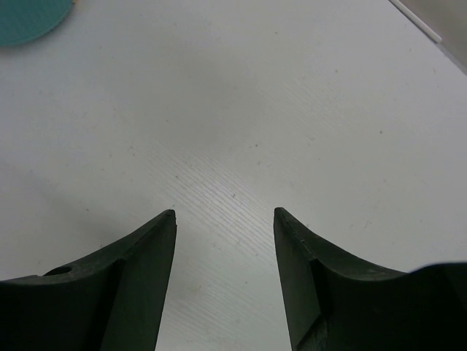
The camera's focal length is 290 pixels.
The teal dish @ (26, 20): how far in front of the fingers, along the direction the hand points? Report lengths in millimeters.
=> ~180 mm.
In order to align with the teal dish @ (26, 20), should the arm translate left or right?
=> Left.
